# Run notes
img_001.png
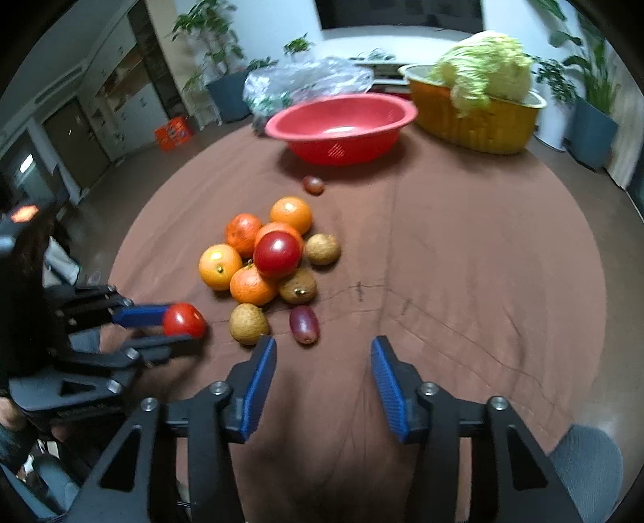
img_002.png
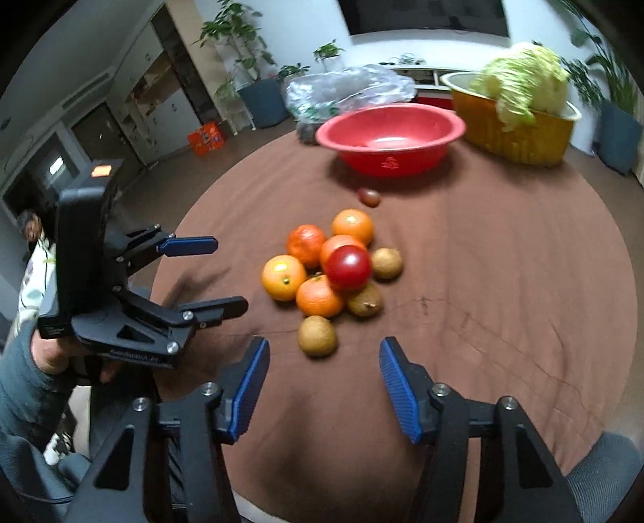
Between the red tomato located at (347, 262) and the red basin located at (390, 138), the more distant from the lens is the red basin.
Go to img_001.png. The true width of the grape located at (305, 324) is 0.8 in.
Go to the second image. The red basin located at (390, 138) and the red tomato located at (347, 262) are 11.7 in apart.
